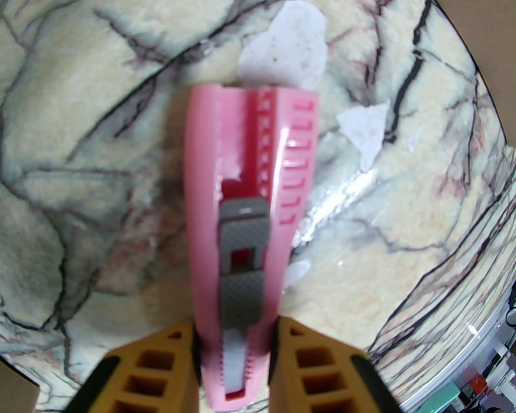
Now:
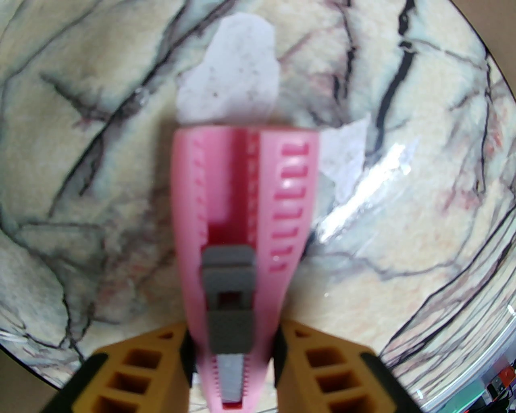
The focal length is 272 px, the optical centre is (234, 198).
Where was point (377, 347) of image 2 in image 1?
[375, 326]
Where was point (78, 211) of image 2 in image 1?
[107, 155]
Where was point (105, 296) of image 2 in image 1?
[116, 259]
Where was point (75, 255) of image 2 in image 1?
[90, 209]
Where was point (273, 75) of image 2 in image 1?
[322, 54]
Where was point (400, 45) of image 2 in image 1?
[413, 52]
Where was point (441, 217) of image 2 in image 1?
[436, 199]
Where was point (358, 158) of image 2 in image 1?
[379, 135]
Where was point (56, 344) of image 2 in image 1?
[39, 325]
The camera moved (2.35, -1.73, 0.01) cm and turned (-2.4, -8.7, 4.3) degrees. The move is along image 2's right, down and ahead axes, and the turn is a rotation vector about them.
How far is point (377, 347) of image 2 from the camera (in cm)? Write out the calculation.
Same point in image 1: (375, 326)
Lens distortion: too large to triangulate
Depth by eye ≈ 9.9 cm
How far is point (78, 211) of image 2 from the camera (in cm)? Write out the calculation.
Same point in image 1: (107, 155)
Lens distortion: too large to triangulate
Depth by eye ≈ 7.5 cm
